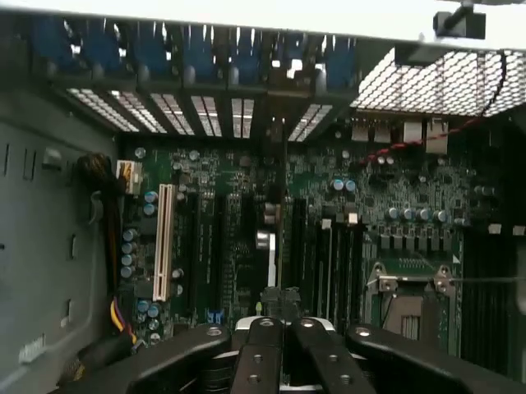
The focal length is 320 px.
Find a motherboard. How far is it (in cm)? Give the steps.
Location: (343, 227)
Edges: (124, 227), (462, 238)
Size in pixels = sqrt((462 - 124)**2 + (238 - 227)**2) = 338 px
Real size ~ 27.2 cm
Distance from the camera = focal length * real size / size in pixels = 320 * 27.2 / 338 = 25.8 cm
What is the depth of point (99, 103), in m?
0.18
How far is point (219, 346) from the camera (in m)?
0.09
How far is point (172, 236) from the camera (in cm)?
24.5
